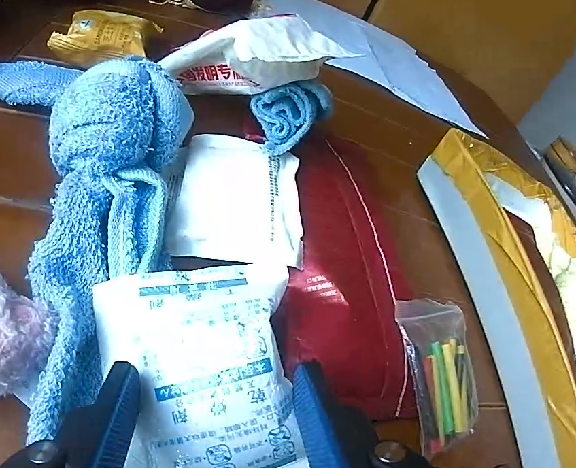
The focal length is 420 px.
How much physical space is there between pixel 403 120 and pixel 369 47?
17.3 centimetres

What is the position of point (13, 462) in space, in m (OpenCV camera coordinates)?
(-0.052, 0.044, 0.059)

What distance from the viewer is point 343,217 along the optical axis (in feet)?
0.652

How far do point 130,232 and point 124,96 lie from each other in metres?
0.053

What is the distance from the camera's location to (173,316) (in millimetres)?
123

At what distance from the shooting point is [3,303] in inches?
3.85

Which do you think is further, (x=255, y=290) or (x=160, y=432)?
(x=255, y=290)

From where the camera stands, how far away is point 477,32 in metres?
0.655

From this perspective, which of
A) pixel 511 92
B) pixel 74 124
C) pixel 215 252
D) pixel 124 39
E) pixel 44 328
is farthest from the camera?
pixel 511 92

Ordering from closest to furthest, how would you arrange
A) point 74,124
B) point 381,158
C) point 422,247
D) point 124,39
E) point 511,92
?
point 74,124, point 124,39, point 422,247, point 381,158, point 511,92

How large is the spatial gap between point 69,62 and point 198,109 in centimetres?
8.8

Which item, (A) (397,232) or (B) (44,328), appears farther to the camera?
(A) (397,232)

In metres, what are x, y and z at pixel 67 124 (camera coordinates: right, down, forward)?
(-0.081, -0.043, 0.138)

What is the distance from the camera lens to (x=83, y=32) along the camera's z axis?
0.676 ft

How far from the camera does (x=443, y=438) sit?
0.155m

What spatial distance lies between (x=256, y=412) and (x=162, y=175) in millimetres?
104

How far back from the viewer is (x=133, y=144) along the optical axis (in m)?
0.147

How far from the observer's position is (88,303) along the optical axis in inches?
4.63

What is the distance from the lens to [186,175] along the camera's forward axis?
0.180 metres

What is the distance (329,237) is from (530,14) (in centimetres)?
75.7

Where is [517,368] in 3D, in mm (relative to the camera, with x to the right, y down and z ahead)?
(129, 69, 198)

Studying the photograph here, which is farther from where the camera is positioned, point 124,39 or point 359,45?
point 359,45

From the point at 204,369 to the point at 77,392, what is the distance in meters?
0.039
